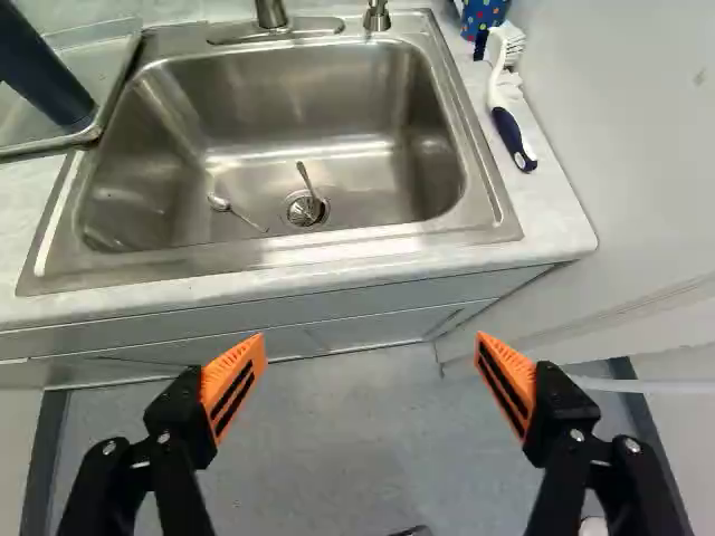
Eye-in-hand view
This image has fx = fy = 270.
<question>With the surface at (161, 458) as zero, what's the depth of the surface at (470, 479)?</question>
<answer>87.7 cm</answer>
<question>Camera-to-tray near (95, 58) range?</question>
<answer>47.3 cm</answer>
<question>At what distance from the camera does the surface at (110, 490) appear?</question>
<answer>8.7 cm</answer>
